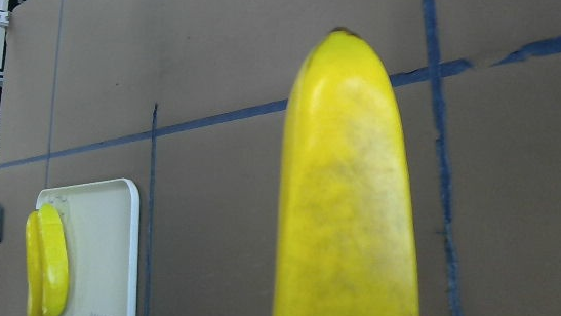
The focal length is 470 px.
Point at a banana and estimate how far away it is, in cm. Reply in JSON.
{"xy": [346, 280], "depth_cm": 11.0}
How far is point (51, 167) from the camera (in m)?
0.875
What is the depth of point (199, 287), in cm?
50.4
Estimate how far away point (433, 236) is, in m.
0.323
